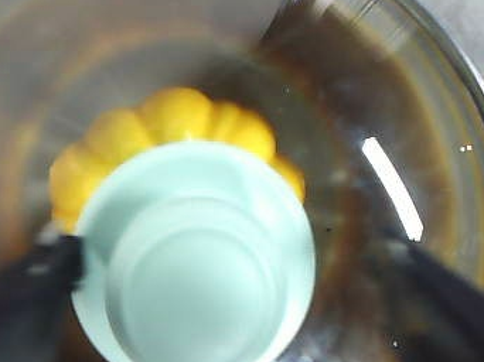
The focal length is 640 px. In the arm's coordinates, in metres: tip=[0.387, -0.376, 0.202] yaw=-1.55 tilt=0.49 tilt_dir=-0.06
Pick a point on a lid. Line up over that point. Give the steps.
Lid: pixel (108, 10)
Spot straight below the gripper: (229, 251)
Error right in the picture: about -0.029 m
Error up in the picture: about 0.056 m
Picture right, in the arm's axes = (cos(yaw), sin(yaw)) = (cos(-1.55), sin(-1.55)) = (0.021, -1.000)
Picture up, in the arm's axes = (-sin(yaw), cos(yaw)) = (1.000, 0.021)
Move = error right * picture right + error up * picture up = -0.029 * (0.021, -1.000) + 0.056 * (1.000, 0.021) = (0.055, 0.030) m
New position = tip + move = (0.387, -0.376) + (0.055, 0.030) = (0.442, -0.346) m
Distance to move = sqrt(0.055^2 + 0.030^2) = 0.063 m
Lined up already (within 0.02 m)? 0.063 >= 0.02, so no
